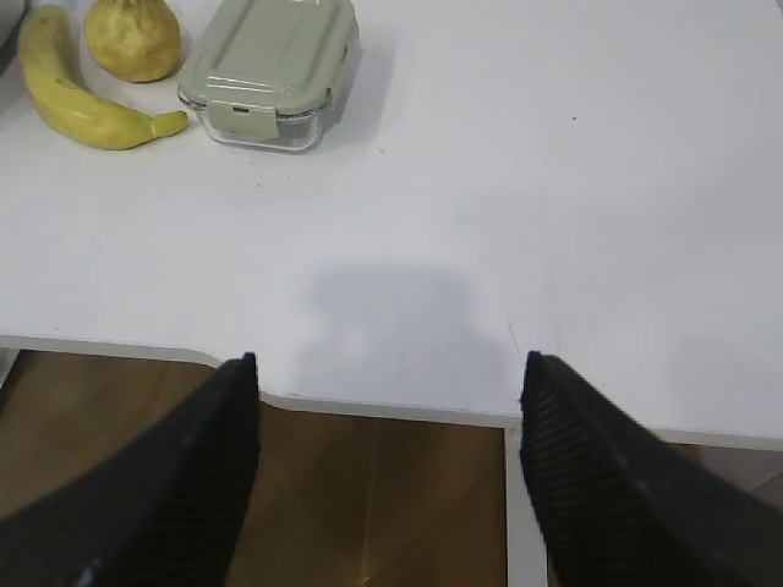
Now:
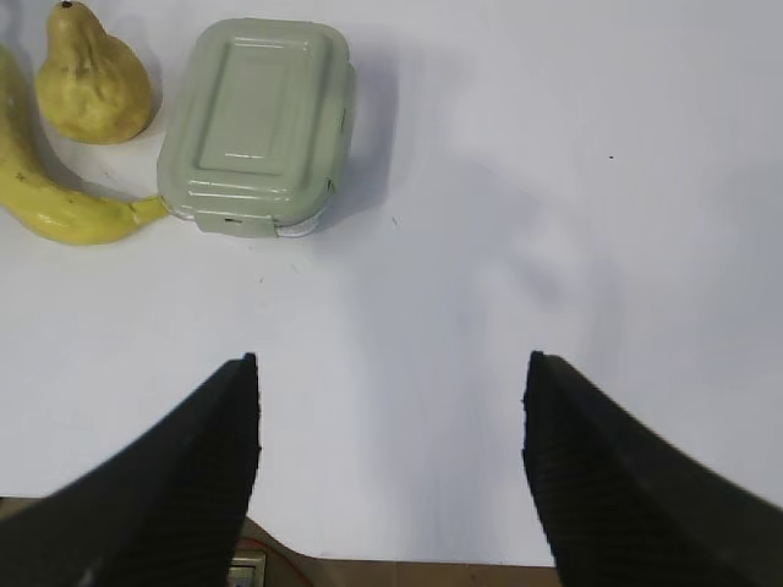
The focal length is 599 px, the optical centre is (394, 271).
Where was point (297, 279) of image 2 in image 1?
[291, 187]
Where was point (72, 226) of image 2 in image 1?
[96, 122]
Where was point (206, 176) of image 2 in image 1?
[222, 74]
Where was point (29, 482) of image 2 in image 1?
[12, 328]
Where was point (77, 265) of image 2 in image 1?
[92, 166]
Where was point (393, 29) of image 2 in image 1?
[391, 26]
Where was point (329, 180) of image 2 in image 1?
[328, 88]
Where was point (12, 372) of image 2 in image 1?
[15, 241]
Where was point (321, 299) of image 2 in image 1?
[311, 203]
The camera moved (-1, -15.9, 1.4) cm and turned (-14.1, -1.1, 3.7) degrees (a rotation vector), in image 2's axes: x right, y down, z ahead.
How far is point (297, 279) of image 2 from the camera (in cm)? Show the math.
In image 1: (291, 187)
Lens distortion: small
Without the rotation = (291, 187) rotated by (14.1, 1.1, -3.7) degrees = (286, 36)
Shift in y = 36 − 279 = -243 px
Pixels from centre = 36 − 271 = -235 px
Depth = (focal length × move down − pixels from centre × move ahead) ÷ shift = (599 × (-15.9) − (-235) × 1.4) ÷ (-243) = (-9524.1 − (-329)) ÷ (-243) = -9195.1 ÷ (-243) = 37.8 cm
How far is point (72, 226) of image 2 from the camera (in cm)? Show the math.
In image 1: (96, 122)
Lens distortion: small
Without the rotation = (96, 122) rotated by (14.1, 1.1, -3.7) degrees = (68, -24)
Shift in y = -24 − 226 = -250 px
Pixels from centre = -24 − 271 = -295 px
Depth = (focal length × move down − pixels from centre × move ahead) ÷ shift = (599 × (-15.9) − (-295) × 1.4) ÷ (-250) = (-9524.1 − (-413)) ÷ (-250) = -9111.1 ÷ (-250) = 36.4 cm
